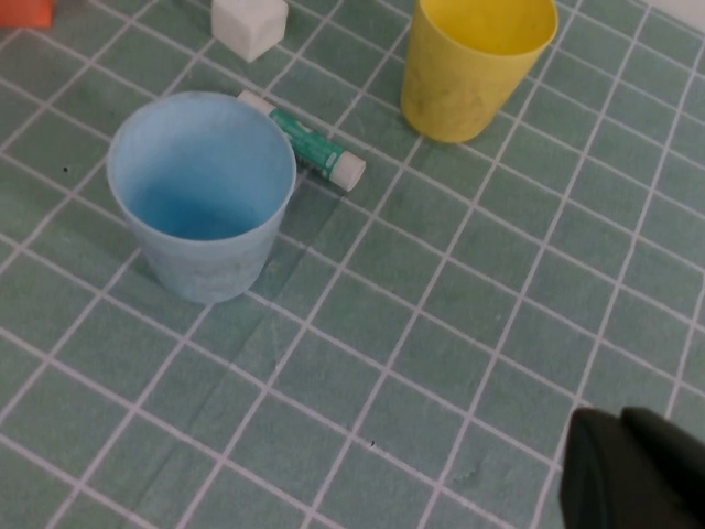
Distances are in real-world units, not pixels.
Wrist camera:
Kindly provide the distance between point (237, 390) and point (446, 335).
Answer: 117 mm.
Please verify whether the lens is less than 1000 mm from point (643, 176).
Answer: Yes.
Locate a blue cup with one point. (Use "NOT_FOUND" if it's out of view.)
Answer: (205, 197)
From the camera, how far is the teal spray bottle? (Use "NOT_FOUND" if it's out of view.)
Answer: NOT_FOUND
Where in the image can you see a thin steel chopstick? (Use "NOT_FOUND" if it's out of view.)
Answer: NOT_FOUND
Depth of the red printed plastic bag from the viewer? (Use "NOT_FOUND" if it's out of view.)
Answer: NOT_FOUND
